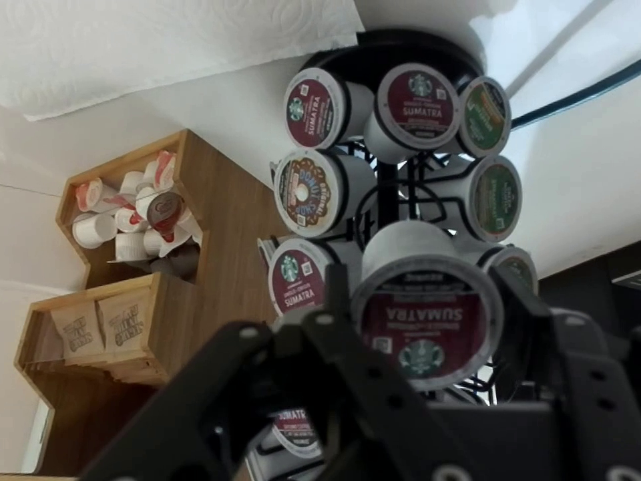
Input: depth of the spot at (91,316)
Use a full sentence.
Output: From the lens, the spot at (91,316) is about 39.4 centimetres away.
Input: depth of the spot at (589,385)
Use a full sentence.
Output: From the lens, the spot at (589,385) is about 9.1 centimetres away.
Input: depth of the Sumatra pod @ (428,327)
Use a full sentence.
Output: From the lens, the Sumatra pod @ (428,327) is about 15.7 centimetres away.
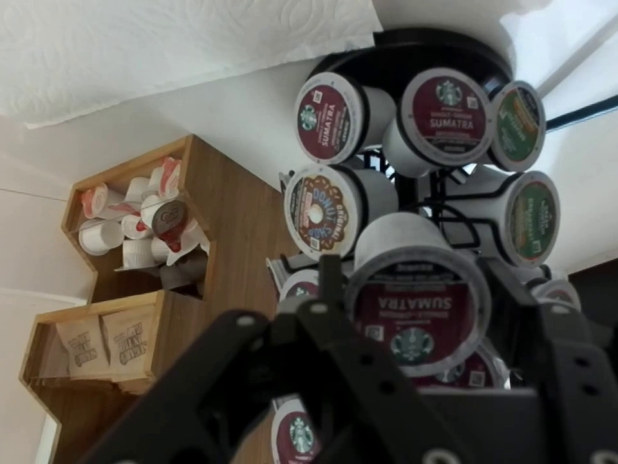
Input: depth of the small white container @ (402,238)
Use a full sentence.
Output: From the lens, the small white container @ (402,238) is about 15.1 centimetres away.
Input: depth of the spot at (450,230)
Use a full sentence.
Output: From the lens, the spot at (450,230) is about 24.0 centimetres away.
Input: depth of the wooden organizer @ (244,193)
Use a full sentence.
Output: From the lens, the wooden organizer @ (244,193) is about 42.9 centimetres away.
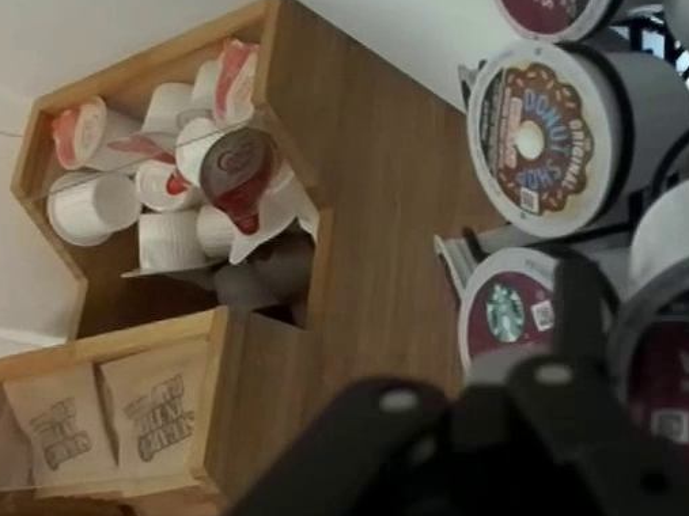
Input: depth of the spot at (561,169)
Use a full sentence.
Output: From the lens, the spot at (561,169) is about 23.9 centimetres away.
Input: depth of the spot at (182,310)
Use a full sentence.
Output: From the lens, the spot at (182,310) is about 53.5 centimetres away.
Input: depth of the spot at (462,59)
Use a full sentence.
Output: From the lens, the spot at (462,59) is about 42.9 centimetres away.
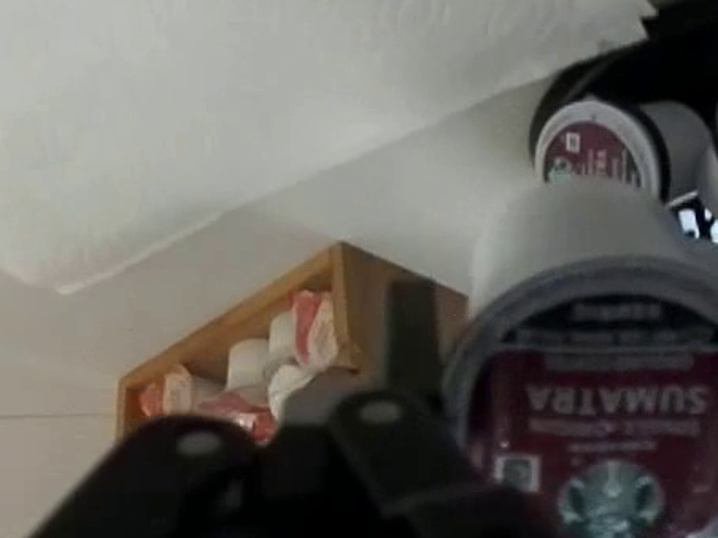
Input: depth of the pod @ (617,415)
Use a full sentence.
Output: From the lens, the pod @ (617,415) is about 15.3 centimetres away.
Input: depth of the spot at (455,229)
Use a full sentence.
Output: From the lens, the spot at (455,229) is about 51.3 centimetres away.
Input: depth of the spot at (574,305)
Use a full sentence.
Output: From the lens, the spot at (574,305) is about 14.7 centimetres away.
